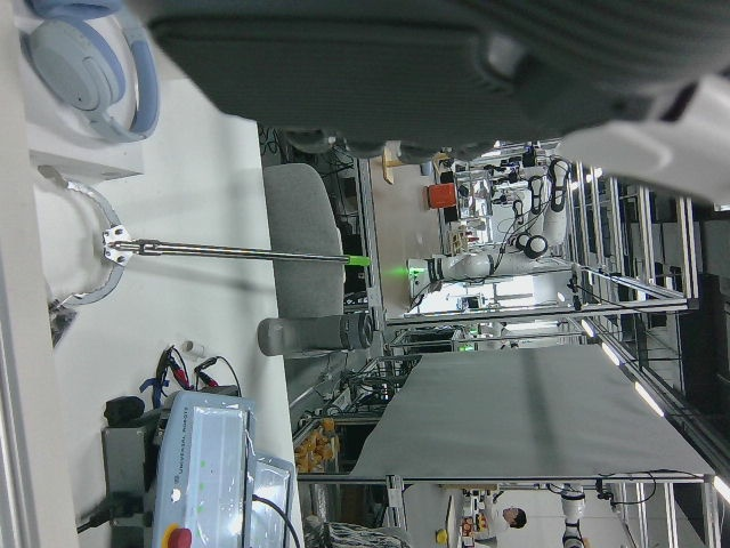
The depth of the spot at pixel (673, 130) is 9.2 centimeters.
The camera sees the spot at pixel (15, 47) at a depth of 44.8 centimeters.
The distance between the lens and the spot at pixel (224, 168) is 98.2 centimeters.
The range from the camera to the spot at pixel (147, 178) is 79.7 centimeters.
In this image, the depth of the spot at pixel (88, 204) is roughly 67.5 centimeters.
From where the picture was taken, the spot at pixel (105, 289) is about 67.1 centimeters away.
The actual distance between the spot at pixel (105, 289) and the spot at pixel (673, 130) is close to 69.7 centimeters.
